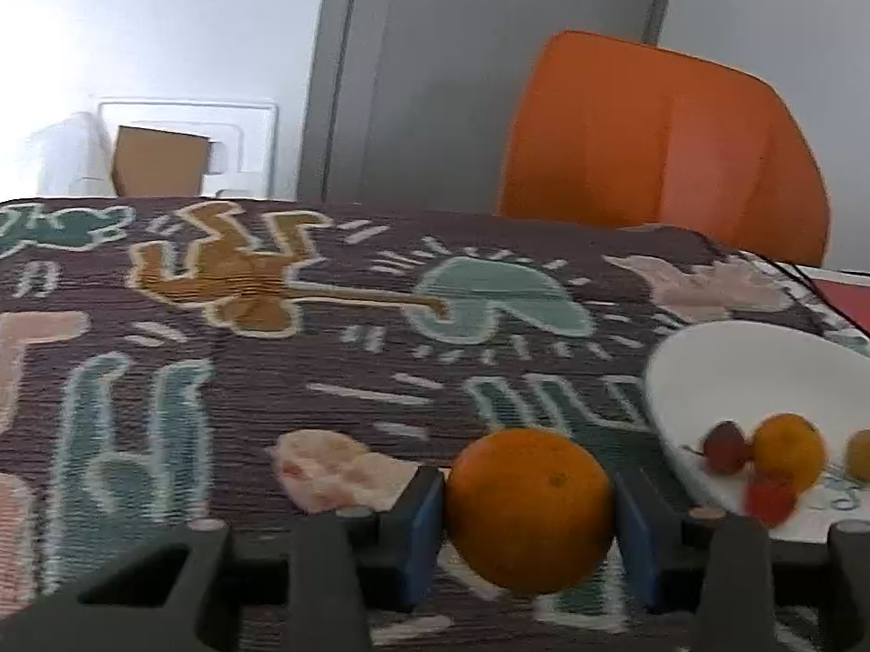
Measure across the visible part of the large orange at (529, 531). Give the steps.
Actual size: about 3.3 cm
Endpoints: (529, 429), (529, 593)
Size in pixels = 593 - 429 = 164 px
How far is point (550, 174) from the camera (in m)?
0.743
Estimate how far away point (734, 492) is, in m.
0.287
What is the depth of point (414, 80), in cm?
158.2
